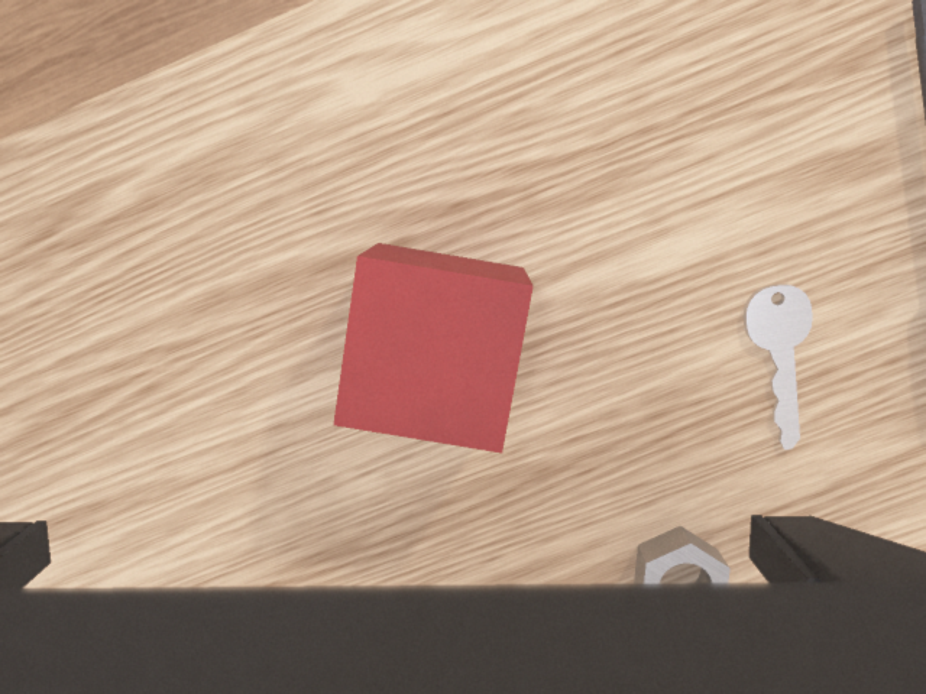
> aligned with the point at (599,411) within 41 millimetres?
No
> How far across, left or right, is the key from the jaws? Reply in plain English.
105 millimetres to the right, approximately.
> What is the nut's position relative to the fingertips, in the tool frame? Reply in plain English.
You'd move 75 millimetres to the right, 58 millimetres down and 122 millimetres forward.
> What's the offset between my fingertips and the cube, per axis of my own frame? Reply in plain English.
You'd move 2 millimetres to the right, 11 millimetres up and 91 millimetres forward.
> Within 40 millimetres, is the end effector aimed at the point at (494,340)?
Yes
